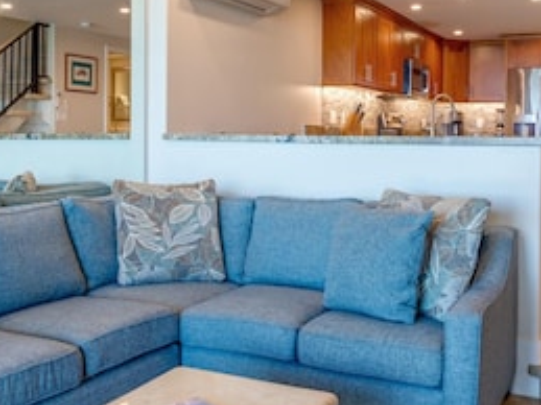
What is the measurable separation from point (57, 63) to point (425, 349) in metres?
2.85

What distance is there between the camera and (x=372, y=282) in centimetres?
292

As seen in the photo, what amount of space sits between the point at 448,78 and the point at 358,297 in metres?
6.62

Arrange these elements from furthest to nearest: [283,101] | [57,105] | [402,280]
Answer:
[283,101] > [57,105] > [402,280]

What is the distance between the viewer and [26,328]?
2773 mm

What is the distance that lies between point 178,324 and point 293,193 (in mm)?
1237

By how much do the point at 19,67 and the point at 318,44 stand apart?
303cm

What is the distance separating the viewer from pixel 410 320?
2.85m

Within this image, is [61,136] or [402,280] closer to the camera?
[402,280]

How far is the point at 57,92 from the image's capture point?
13.7 feet

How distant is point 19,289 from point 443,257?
1.84 m

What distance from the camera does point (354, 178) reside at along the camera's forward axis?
3822 mm

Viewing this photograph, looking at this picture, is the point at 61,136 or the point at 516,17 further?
the point at 516,17

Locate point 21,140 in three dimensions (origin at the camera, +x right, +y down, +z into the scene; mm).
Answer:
(-1439, -364, 3947)

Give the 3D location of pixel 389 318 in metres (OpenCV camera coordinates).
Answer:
(0.49, 0.47, 2.88)

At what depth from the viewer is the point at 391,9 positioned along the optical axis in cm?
688

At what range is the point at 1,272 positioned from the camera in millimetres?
2968

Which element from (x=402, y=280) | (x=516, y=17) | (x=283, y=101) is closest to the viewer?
(x=402, y=280)

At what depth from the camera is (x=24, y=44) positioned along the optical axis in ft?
12.9

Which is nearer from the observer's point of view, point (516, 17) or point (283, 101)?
point (283, 101)

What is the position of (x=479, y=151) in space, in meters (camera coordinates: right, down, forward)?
(1.05, -0.26, 3.43)

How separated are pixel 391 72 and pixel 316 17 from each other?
1178mm

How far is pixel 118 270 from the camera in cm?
352
